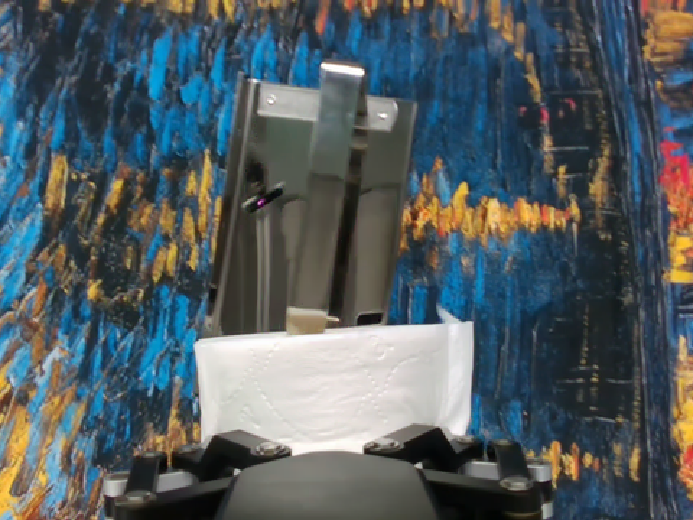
> the depth at the surface at (93, 340)? Use m. Format: JSON
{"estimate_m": 0.36}
> depth of the surface at (85, 67)
Use m. Format: JSON
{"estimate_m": 0.38}
> How far back from the lens is the surface at (204, 311)? Use m. Format: JSON
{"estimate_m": 0.37}
